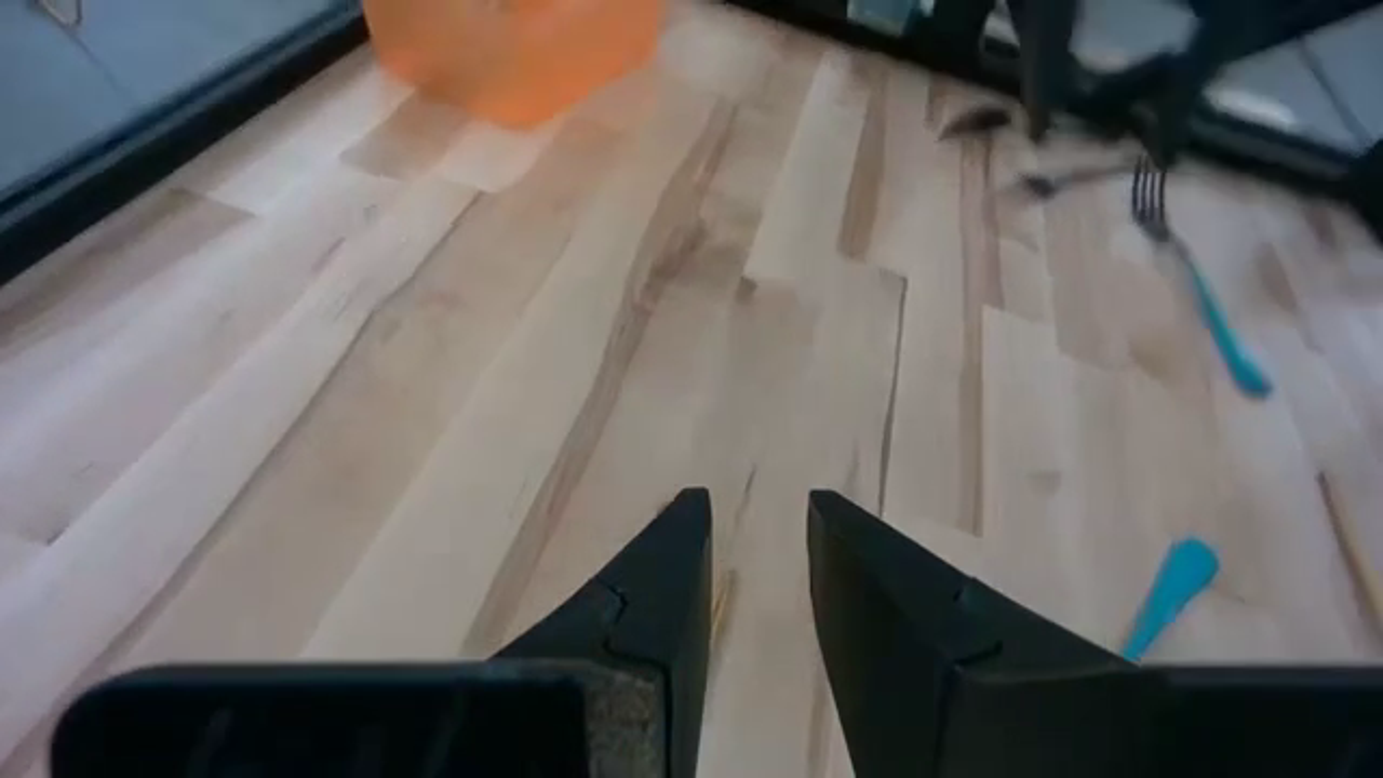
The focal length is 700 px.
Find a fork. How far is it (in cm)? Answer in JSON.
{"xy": [1202, 294], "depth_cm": 43.9}
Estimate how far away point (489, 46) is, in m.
0.366
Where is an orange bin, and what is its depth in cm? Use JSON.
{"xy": [511, 57], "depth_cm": 36.6}
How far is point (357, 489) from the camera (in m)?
0.248
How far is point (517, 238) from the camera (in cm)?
34.7
